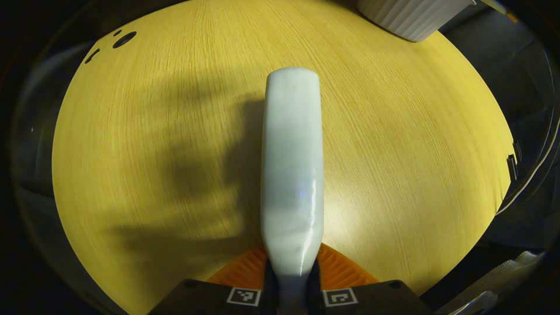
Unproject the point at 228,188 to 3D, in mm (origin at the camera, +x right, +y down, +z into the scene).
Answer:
(-44, 30, 153)

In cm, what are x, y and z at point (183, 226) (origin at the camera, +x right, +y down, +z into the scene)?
(-8.7, 7.0, 14.3)

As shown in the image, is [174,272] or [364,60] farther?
[364,60]

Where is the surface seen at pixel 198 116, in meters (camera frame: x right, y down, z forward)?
(-0.077, -0.043, 0.162)

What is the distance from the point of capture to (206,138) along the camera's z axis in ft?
0.52

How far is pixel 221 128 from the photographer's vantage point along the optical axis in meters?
0.16

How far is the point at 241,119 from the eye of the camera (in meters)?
0.17

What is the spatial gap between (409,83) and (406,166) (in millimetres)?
136

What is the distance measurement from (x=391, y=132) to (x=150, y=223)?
0.880 ft

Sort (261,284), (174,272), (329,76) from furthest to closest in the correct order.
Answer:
1. (329,76)
2. (174,272)
3. (261,284)

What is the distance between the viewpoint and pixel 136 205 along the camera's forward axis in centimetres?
14.0

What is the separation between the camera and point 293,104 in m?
0.10

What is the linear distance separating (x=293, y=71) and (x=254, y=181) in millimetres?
102

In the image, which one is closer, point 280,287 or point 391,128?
point 280,287

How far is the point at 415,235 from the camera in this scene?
15.6 centimetres

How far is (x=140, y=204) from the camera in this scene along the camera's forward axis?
0.463 ft

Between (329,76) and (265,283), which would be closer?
(265,283)

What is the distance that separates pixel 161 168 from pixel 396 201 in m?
0.23

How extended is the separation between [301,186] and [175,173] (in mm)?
121

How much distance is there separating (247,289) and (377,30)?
15.28 inches

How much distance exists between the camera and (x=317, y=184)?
0.09 metres

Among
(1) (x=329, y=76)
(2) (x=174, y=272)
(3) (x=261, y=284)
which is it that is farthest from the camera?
(1) (x=329, y=76)

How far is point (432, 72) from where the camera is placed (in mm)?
209
